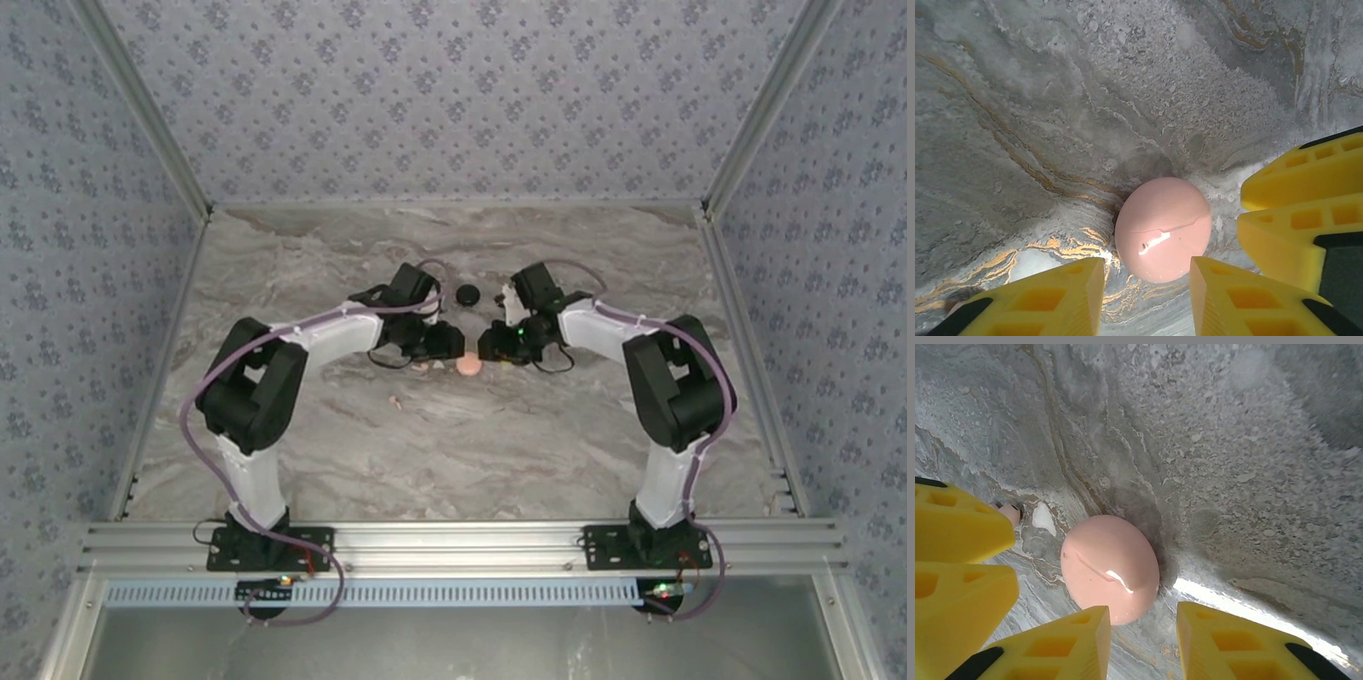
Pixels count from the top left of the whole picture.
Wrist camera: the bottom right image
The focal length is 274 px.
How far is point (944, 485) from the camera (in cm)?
12.3
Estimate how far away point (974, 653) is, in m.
0.082
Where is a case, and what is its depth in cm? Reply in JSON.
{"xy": [1112, 568], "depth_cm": 10.7}
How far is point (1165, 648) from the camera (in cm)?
12.9
